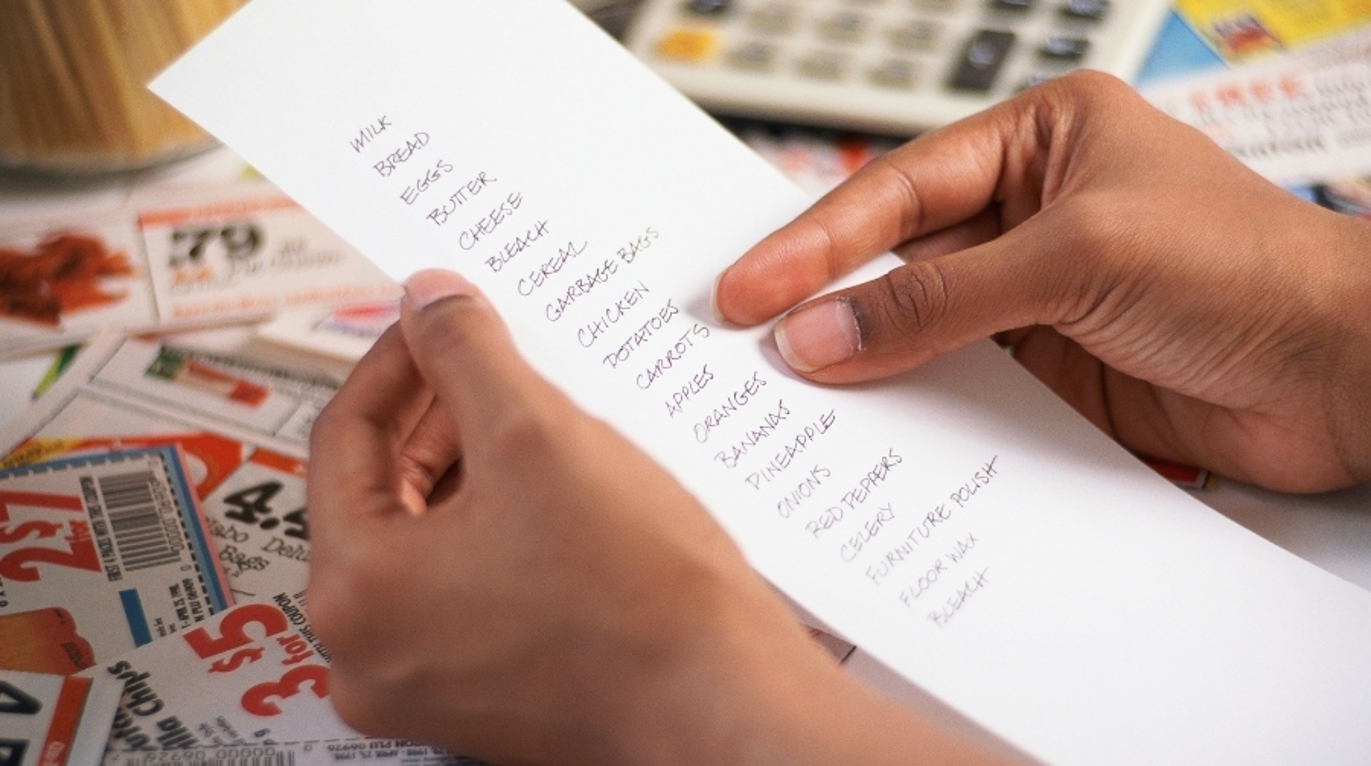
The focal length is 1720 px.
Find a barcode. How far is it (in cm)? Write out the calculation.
Pixel: (137, 521)
Edges: (119, 474), (154, 565)
Size in the image = √((154 − 119)² + (565 − 474)²) = 97 px
Actual size ≈ 2.3 cm
Distance from the camera = focal length × actual size / size in the image = 1720 × 2.3 / 97 = 40.8 cm
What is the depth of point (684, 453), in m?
0.366
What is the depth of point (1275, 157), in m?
0.500
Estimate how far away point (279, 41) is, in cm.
37.8
